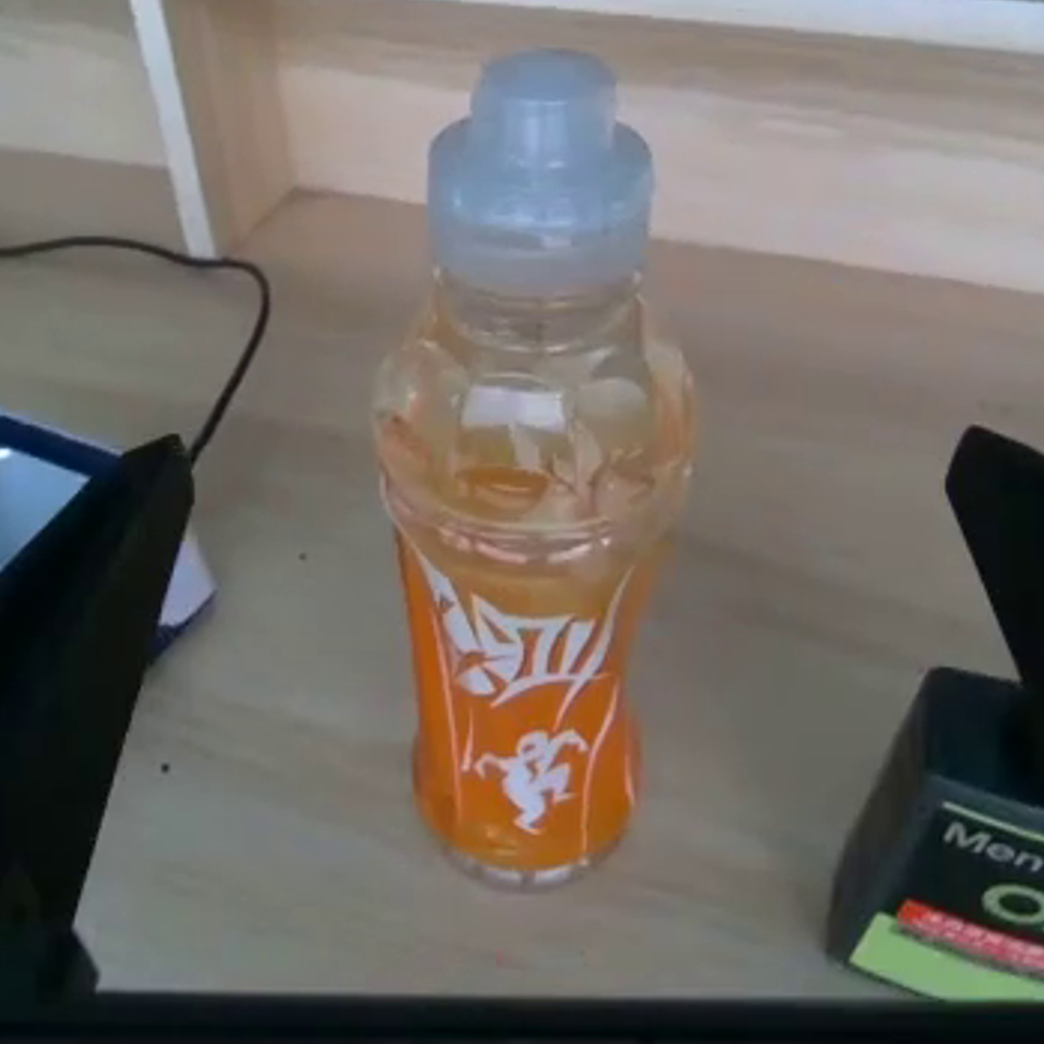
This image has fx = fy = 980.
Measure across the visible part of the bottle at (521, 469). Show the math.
Physical size ≈ 6.3 cm
Opposite edges: (381, 469), (689, 469)
Size in pixels = 689 - 381 = 308 px
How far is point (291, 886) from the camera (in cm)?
29.7
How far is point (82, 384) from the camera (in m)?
0.452
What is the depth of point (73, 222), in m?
0.557
